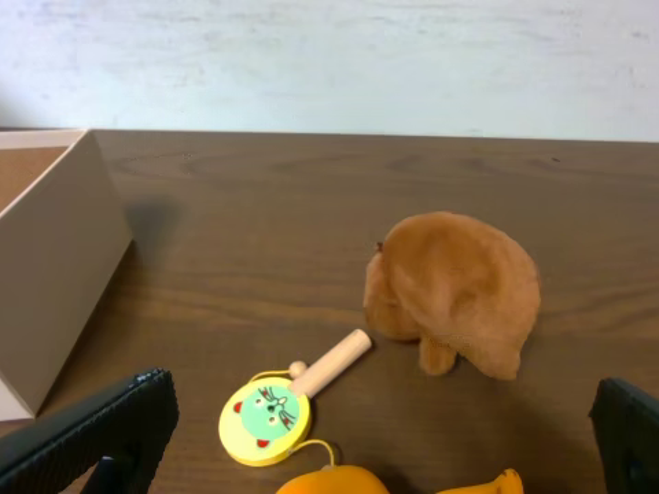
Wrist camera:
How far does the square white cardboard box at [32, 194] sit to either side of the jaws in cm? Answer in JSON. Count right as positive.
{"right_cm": -20.6}
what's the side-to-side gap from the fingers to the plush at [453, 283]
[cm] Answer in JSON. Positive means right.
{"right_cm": 3.9}
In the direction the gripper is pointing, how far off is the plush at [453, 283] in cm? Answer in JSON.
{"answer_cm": 14.3}
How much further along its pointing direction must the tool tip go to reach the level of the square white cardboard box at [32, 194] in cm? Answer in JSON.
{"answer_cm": 17.5}
